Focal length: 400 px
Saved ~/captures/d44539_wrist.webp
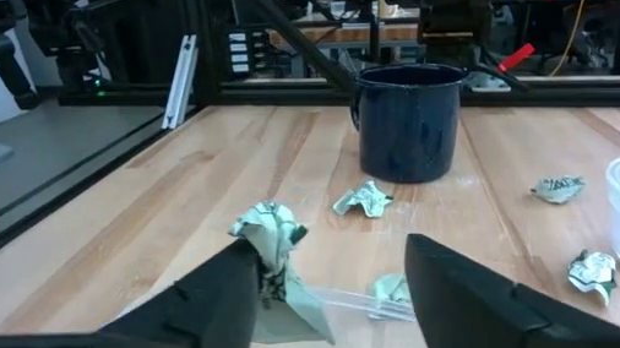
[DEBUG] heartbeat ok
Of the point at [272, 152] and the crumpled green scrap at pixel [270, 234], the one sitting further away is the point at [272, 152].
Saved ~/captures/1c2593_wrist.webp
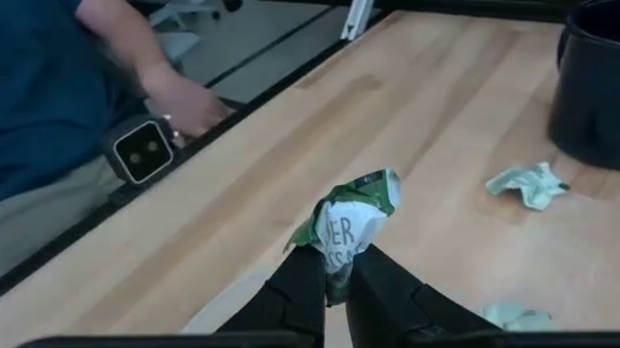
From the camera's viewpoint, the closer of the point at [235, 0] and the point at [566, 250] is the point at [566, 250].
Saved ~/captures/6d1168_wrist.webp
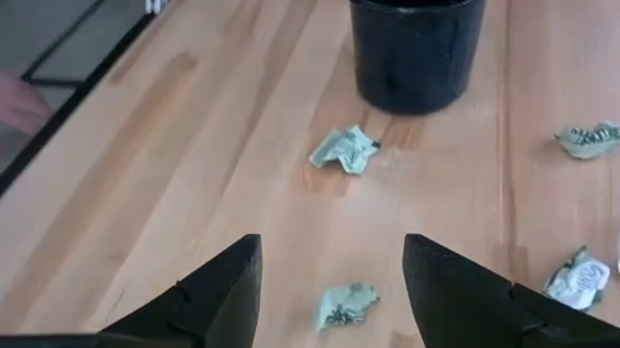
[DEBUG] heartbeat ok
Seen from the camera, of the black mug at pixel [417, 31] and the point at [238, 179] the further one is the point at [238, 179].
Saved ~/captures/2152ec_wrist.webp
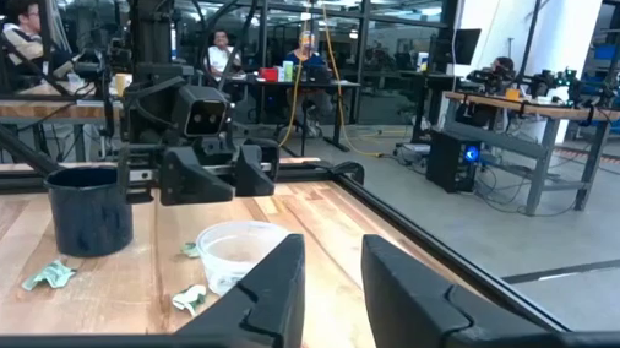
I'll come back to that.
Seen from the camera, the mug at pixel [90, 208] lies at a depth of 450 millimetres.
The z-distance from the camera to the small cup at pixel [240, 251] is 470 millimetres.
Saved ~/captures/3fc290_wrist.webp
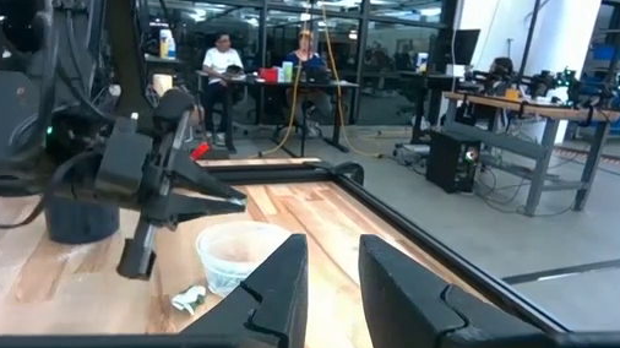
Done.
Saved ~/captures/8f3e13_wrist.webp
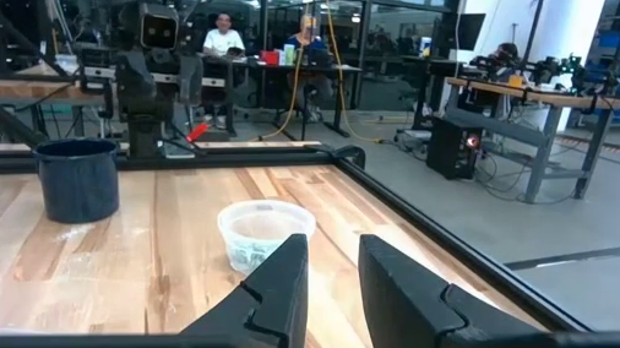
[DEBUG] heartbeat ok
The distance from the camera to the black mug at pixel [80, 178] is 474 millimetres.
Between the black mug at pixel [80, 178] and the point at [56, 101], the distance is 1227 millimetres.
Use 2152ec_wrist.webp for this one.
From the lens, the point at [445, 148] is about 3316 millimetres away.
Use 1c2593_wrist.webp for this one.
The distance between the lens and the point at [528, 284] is 224 millimetres.
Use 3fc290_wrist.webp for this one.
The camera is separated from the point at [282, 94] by 3820 millimetres.
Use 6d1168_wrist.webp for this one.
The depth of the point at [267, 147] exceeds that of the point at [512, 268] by 85 millimetres.
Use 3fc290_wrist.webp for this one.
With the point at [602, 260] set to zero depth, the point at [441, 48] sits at 1334 millimetres.
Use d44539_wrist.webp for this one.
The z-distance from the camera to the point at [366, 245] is 279 millimetres.
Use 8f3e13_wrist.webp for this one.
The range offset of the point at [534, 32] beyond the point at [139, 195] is 3426 millimetres.
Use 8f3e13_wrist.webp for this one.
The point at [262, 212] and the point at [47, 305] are 228 millimetres apart.
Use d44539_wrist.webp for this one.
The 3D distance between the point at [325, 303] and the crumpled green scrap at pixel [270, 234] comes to 146 millimetres.
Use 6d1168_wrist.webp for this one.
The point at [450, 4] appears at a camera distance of 236 millimetres.
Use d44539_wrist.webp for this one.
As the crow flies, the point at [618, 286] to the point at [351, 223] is 168 millimetres.
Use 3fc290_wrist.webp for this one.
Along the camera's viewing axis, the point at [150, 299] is 401 millimetres out.
